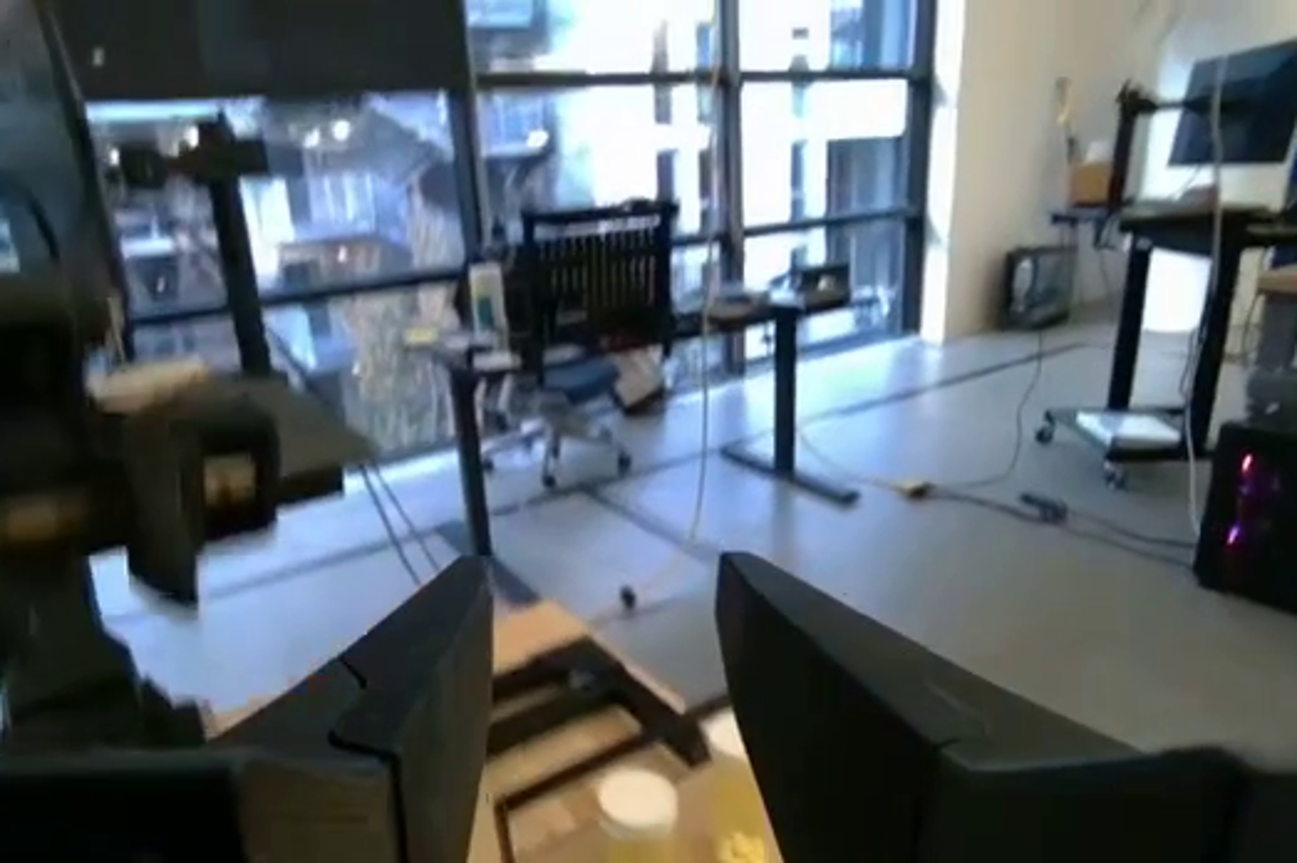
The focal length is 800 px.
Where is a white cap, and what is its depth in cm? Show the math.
Position in the image: (638, 802)
Endpoints: (598, 802), (675, 802)
Size in the image = 675 - 598 = 77 px
True size ≈ 2.6 cm
Distance from the camera = focal length × true size / size in the image = 800 × 2.6 / 77 = 27.0 cm
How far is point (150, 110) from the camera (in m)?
3.007
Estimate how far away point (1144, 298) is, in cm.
316.4
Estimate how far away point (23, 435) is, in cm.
29.1
